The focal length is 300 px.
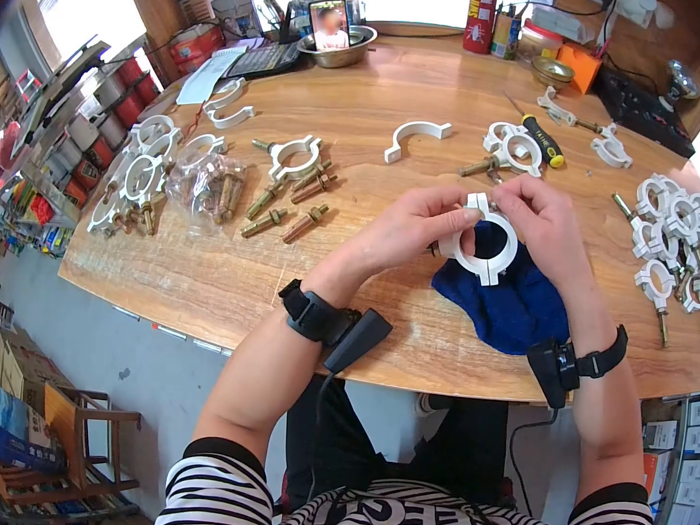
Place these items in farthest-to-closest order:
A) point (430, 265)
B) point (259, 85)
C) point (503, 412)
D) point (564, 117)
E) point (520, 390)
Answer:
point (259, 85) → point (503, 412) → point (564, 117) → point (430, 265) → point (520, 390)

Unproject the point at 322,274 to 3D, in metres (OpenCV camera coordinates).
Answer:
(-0.023, 0.010, 0.249)

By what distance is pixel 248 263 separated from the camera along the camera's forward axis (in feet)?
1.173

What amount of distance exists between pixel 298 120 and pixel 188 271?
0.990 feet

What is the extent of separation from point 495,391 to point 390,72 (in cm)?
59.0

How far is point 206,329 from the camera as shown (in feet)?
1.077

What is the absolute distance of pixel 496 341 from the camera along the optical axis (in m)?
0.270

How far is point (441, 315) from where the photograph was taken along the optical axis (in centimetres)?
29.6

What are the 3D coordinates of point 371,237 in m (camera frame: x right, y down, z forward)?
(0.017, -0.020, 0.236)

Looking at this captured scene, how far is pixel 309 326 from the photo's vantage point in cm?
25.0

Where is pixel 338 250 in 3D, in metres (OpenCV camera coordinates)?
(-0.009, -0.010, 0.247)

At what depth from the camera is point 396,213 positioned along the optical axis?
9.23 inches

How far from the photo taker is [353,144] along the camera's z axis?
1.376ft

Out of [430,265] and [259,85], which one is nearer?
[430,265]

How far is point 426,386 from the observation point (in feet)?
0.875

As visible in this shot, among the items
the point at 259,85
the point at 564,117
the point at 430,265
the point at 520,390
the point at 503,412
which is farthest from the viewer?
the point at 259,85

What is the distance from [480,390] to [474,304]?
0.088 metres

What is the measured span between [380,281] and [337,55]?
1.571 ft

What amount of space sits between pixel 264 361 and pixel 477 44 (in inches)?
29.74

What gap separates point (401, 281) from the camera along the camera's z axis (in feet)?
1.041

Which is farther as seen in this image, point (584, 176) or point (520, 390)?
point (584, 176)

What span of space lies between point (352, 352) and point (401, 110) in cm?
38.7

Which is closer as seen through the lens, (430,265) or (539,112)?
(430,265)
